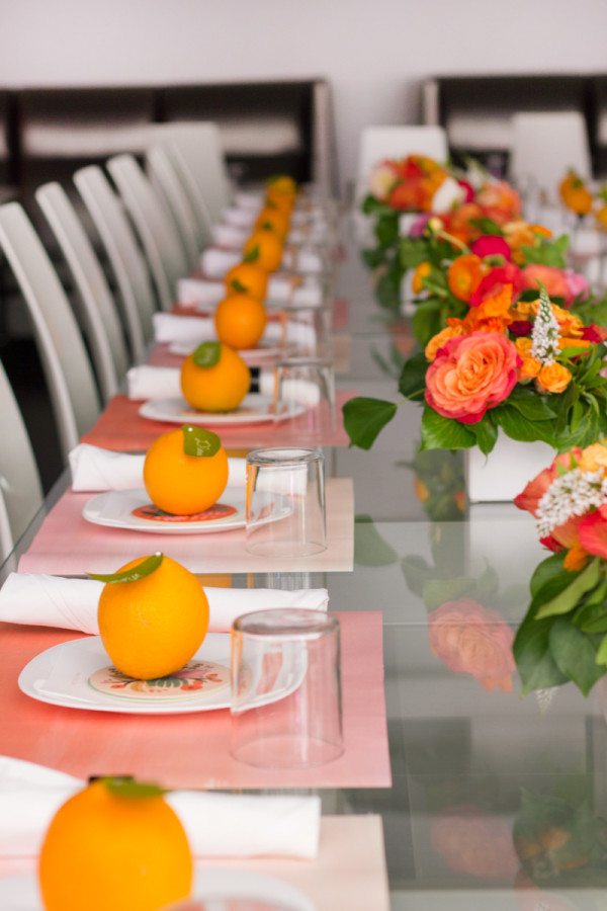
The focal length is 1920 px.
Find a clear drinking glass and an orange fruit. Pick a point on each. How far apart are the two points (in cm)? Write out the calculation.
Clear drinking glass: at (286, 689), depth ≈ 126.6 cm
Orange fruit: at (153, 620), depth ≈ 133.1 cm
Offset across the image ≈ 10.1 cm
Depth offset = 133.1 − 126.6 = 6.5 cm
Total distance = √(offset across the image² + depth offset²) = √(10.1² + 6.5²) = 12.0 cm
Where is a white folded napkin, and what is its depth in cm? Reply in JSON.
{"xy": [123, 470], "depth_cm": 184.4}
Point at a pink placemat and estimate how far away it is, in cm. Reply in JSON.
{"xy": [189, 551], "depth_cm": 165.4}
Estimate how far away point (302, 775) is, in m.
1.240
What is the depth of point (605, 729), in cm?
131.7
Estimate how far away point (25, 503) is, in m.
2.414
